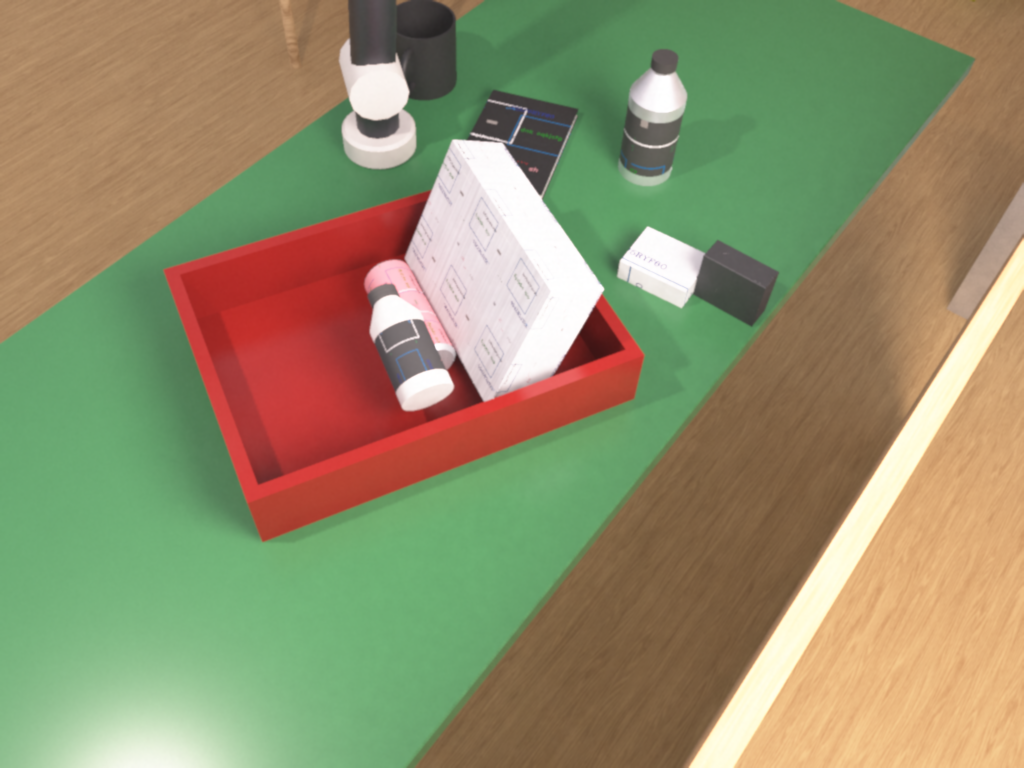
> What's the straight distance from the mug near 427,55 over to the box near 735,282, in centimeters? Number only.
50
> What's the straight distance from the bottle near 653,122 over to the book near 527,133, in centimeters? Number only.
18
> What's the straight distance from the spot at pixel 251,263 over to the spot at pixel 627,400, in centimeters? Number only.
42
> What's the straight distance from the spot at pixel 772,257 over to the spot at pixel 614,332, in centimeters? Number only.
28
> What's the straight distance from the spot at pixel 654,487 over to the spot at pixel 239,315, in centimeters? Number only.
105
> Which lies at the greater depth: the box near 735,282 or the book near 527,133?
book
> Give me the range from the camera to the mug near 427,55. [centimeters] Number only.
124
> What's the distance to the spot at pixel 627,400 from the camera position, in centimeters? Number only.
101
